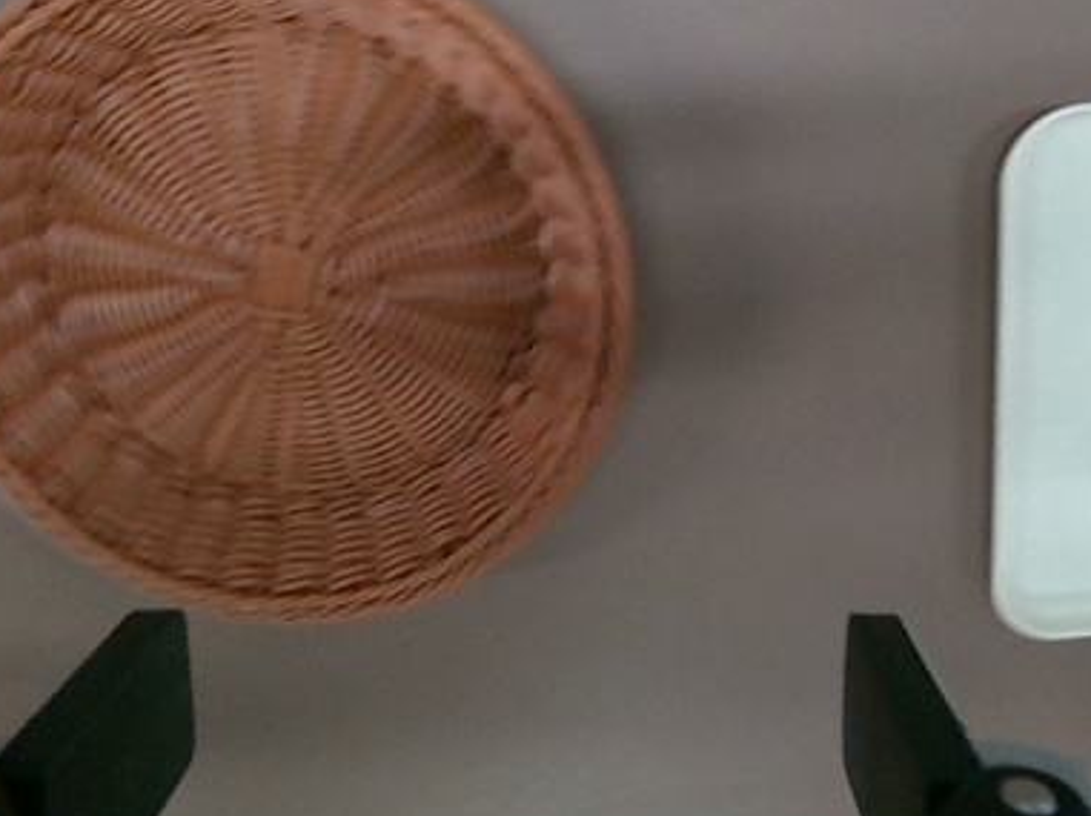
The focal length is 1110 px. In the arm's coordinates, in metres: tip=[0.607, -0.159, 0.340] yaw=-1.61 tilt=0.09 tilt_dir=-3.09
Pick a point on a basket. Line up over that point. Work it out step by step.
Basket: pixel (256, 276)
Where the gripper would land: (567, 218)
Gap right in the picture ≈ -0.138 m
Gap up in the picture ≈ -0.031 m
Picture right, in the arm's axes = (cos(yaw), sin(yaw)) = (cos(-1.61), sin(-1.61)) = (-0.039, -0.999)
Picture up, in the arm's axes = (-sin(yaw), cos(yaw)) = (0.999, -0.039)
Move = gap right × picture right + gap up × picture up = -0.138 × (-0.039, -0.999) + (-0.031) × (0.999, -0.039) = (-0.026, 0.139) m
Goal = tip + move = (0.607, -0.159) + (-0.026, 0.139) = (0.581, -0.020) m
Length of the move = √((-0.026)² + 0.139²) = 0.141 m
Already lined up (within 0.02 m)? 0.141 ≥ 0.02, so no
